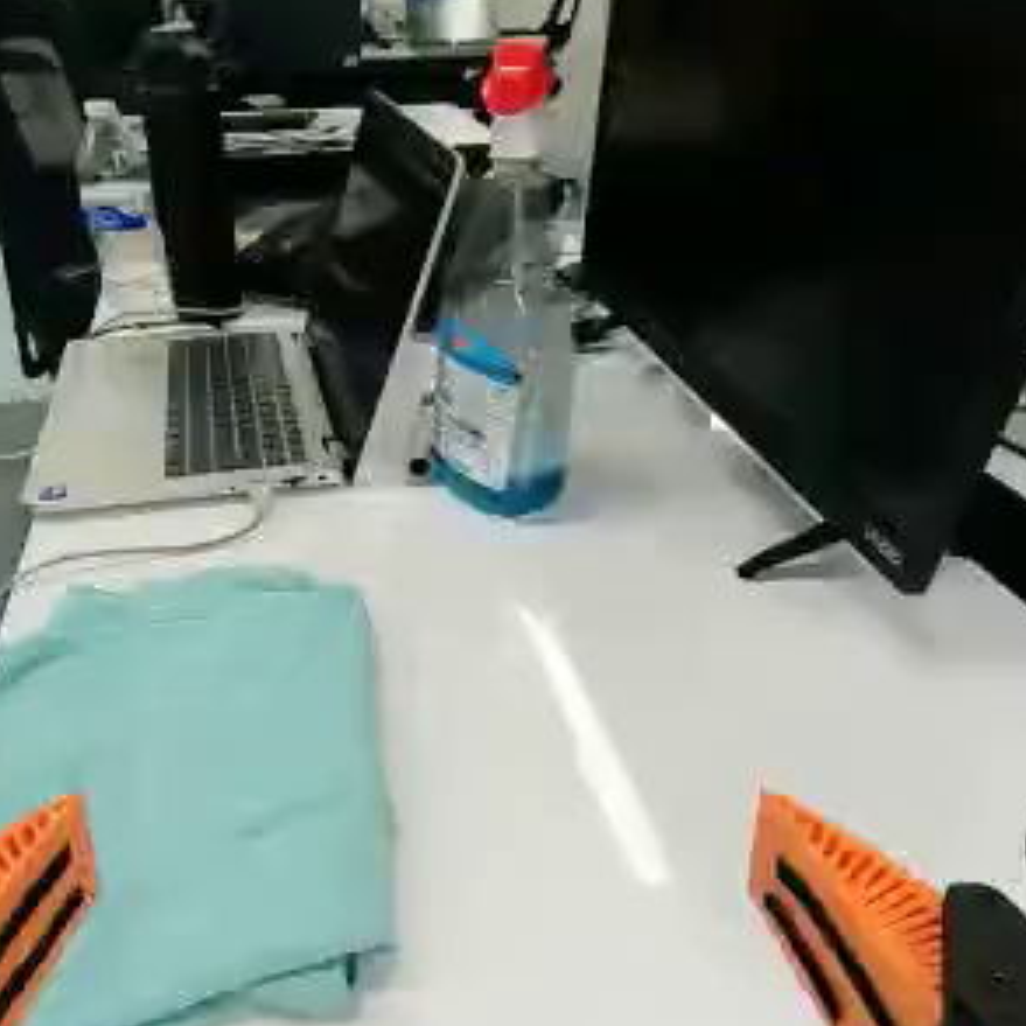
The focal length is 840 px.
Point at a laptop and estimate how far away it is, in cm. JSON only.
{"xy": [260, 404], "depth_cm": 68.9}
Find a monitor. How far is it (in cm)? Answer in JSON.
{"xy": [891, 5], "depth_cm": 39.4}
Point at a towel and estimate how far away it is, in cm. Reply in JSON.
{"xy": [201, 705], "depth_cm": 41.7}
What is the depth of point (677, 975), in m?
0.313
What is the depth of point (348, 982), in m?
0.308
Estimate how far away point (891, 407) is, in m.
0.431
